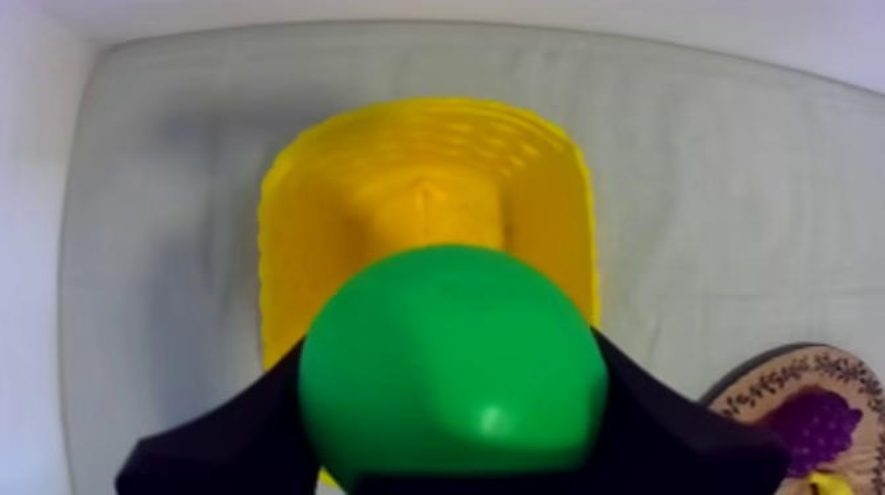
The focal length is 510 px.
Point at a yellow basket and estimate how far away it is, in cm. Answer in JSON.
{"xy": [283, 263], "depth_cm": 28.8}
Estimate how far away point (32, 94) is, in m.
0.33
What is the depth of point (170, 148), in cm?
39.1
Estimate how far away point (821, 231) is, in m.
0.39
